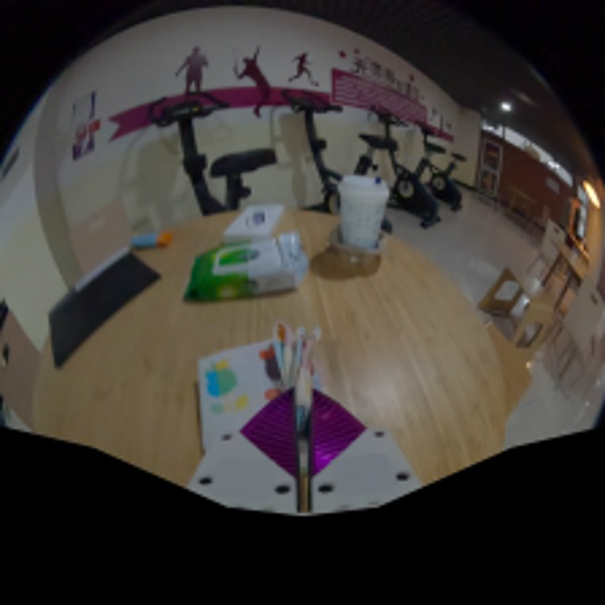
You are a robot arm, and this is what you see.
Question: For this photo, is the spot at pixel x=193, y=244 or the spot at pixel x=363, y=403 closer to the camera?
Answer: the spot at pixel x=363, y=403

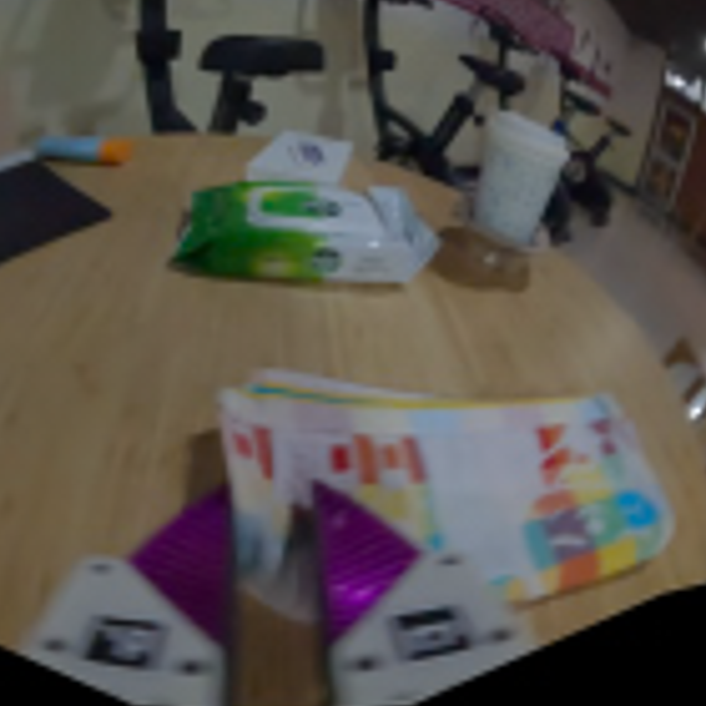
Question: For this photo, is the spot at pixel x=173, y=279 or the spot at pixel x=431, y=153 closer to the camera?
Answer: the spot at pixel x=173, y=279

